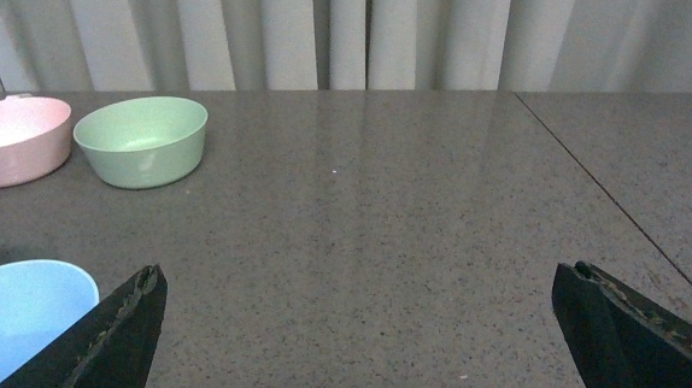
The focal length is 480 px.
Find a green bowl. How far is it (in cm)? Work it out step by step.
Position in the image: (146, 158)
Edges: (85, 152), (204, 133)
Apparent span = sqrt((204 - 85)^2 + (152 - 133)^2) = 121 px
Real span: about 9.8 cm
Distance = focal length * real span / apparent span = 480 * 9.8 / 121 = 38.9 cm
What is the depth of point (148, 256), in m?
0.341
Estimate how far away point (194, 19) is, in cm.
58.2
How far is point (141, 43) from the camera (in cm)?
61.3
